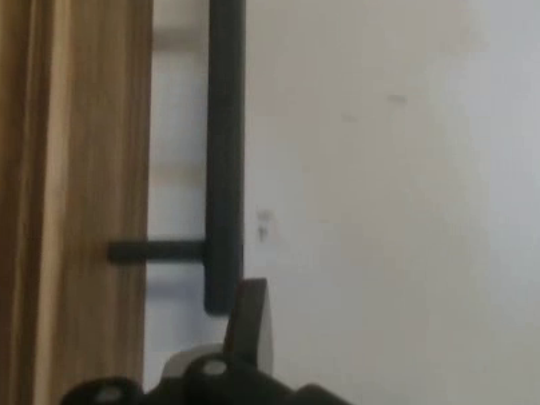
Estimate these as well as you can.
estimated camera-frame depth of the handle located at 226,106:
349 millimetres
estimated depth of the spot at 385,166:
401 millimetres
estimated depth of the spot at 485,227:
388 millimetres
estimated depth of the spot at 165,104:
420 millimetres
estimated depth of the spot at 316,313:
391 millimetres
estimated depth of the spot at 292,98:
412 millimetres
